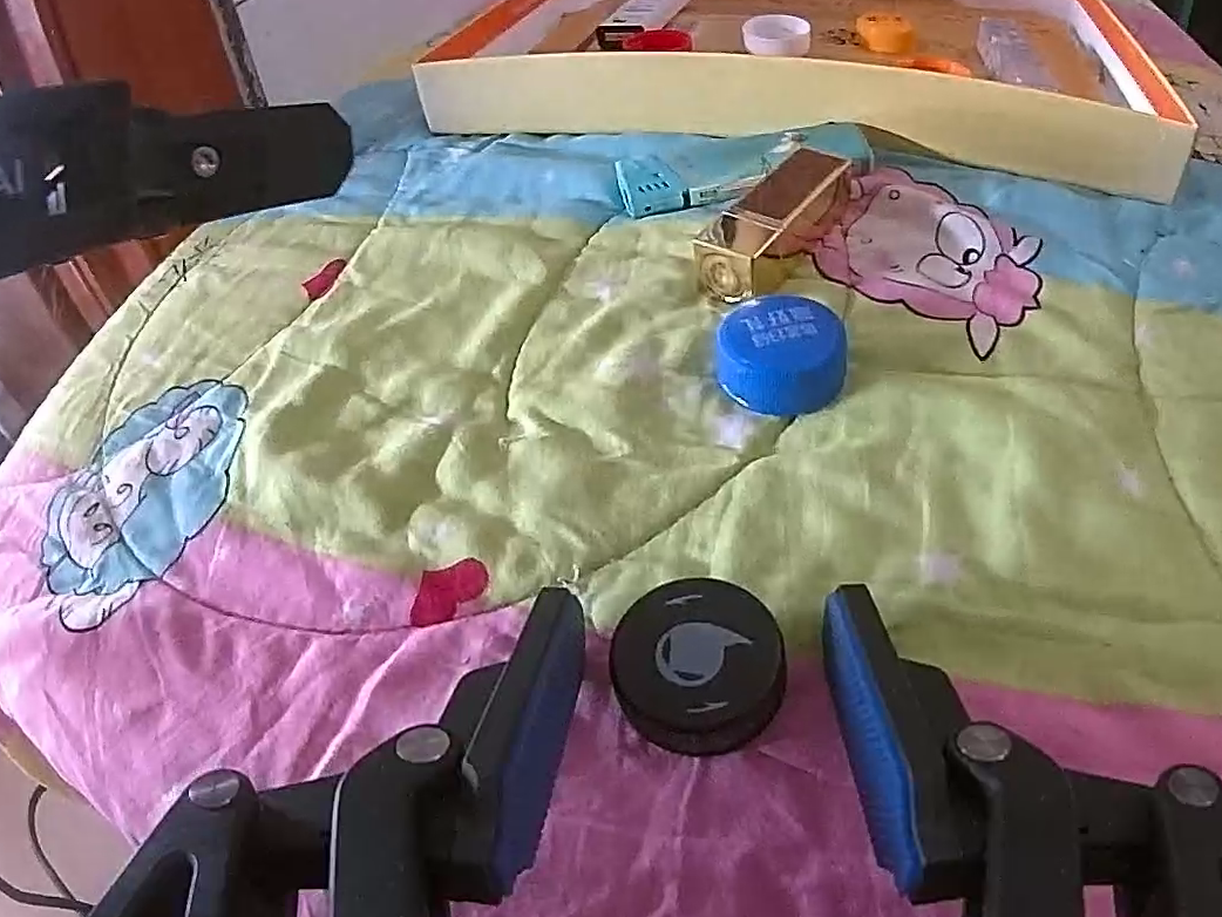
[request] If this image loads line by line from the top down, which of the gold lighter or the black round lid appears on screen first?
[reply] The gold lighter.
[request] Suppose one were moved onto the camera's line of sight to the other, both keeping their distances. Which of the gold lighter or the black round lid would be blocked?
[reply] The gold lighter.
